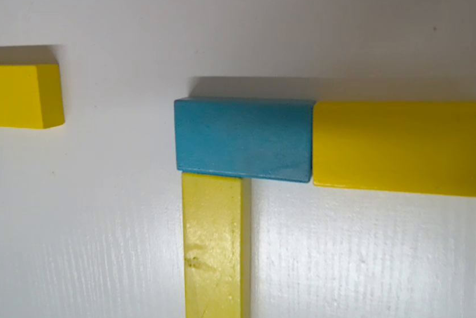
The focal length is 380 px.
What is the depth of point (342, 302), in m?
0.170
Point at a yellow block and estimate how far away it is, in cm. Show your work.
Position in the image: (418, 148)
Endpoints: (402, 191), (404, 102)
Apparent span = sqrt((404 - 402)**2 + (191 - 102)**2) = 89 px
Physical span ~ 3.0 cm
Depth = focal length * physical span / apparent span = 380 * 3.0 / 89 = 12.8 cm
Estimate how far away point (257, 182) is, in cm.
17.2
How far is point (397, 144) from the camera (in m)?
0.137
